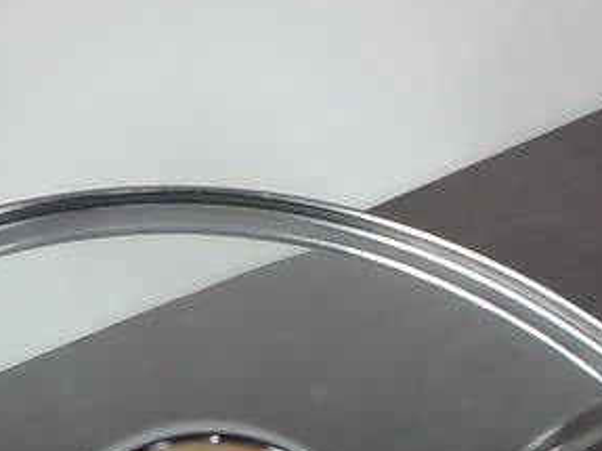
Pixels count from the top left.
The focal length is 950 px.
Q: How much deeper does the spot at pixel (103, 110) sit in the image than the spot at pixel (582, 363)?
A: About 559 millimetres.
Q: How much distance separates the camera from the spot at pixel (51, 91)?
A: About 734 millimetres.
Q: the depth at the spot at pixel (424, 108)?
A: About 804 millimetres.
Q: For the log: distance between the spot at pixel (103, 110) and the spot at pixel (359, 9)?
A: About 214 millimetres.
